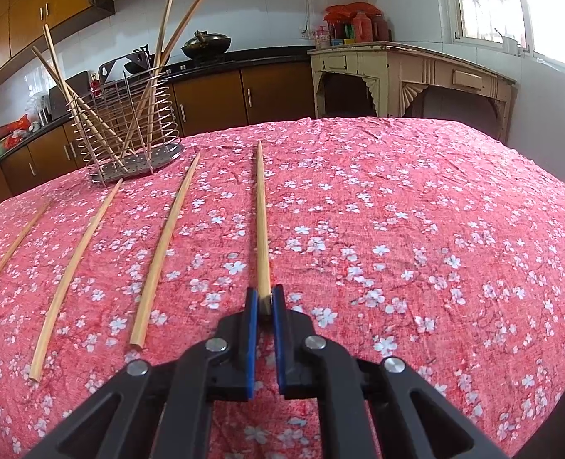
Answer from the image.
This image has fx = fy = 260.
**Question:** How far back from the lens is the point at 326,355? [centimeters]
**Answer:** 7.0cm

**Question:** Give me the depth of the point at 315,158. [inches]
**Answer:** 11.0in

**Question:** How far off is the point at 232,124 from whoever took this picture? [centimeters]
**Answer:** 133.4cm

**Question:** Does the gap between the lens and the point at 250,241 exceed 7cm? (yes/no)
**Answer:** yes

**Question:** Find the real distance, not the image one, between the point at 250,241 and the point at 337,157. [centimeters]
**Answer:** 16.7cm

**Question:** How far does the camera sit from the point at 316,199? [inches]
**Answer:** 8.1in

